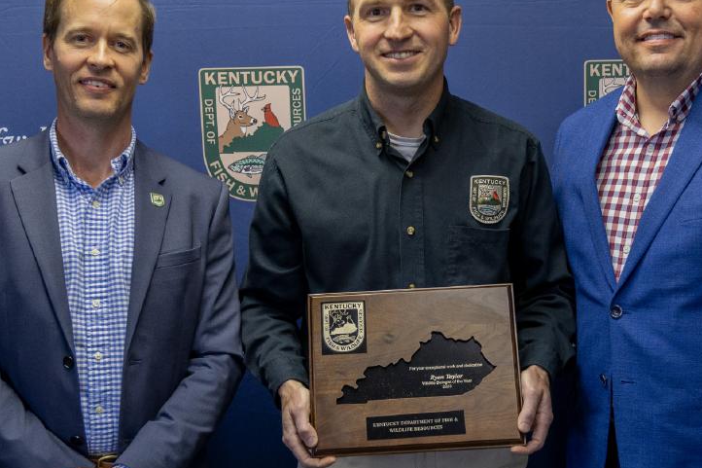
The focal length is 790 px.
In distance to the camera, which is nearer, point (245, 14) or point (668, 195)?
point (668, 195)

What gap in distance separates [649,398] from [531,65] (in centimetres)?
106

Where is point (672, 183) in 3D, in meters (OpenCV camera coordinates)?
(0.64, -0.10, 1.54)

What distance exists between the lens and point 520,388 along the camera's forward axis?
5.22 feet

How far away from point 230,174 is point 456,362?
1.00 m

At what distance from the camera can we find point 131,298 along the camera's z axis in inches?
67.8

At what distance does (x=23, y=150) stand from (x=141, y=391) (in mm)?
587

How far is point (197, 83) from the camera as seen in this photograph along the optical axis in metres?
2.26

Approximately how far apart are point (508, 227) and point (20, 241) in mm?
1048

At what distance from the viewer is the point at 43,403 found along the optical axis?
5.64ft

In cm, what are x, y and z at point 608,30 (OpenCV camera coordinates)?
(75, -59, 225)

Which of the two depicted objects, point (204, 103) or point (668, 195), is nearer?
point (668, 195)

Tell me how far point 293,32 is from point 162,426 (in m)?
1.14

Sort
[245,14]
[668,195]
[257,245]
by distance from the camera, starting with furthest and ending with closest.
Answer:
[245,14]
[257,245]
[668,195]

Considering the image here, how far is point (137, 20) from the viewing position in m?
1.81

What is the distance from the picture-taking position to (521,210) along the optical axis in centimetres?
181

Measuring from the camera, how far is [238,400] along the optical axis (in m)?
2.35

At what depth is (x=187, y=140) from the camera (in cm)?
229

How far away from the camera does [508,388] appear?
62.2 inches

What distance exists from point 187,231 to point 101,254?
0.19m

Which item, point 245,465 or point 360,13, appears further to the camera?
point 245,465

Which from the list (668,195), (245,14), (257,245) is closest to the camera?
(668,195)

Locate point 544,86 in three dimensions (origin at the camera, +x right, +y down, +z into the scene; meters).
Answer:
(0.57, -0.43, 2.27)
